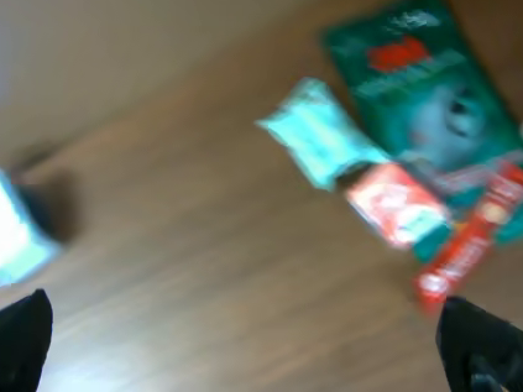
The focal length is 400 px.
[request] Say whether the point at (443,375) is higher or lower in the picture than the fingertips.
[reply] Lower
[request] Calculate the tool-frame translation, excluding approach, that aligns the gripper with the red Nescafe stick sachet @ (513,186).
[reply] 0.249m right; 0.098m down
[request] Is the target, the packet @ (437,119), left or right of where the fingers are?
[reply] Right
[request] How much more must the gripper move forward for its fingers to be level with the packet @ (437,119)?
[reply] 0.326m
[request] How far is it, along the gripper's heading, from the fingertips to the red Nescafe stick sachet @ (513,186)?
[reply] 0.261m
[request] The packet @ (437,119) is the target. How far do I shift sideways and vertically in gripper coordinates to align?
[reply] 0.197m right; 0.054m down
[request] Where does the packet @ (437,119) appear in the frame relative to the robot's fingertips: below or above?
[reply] Above
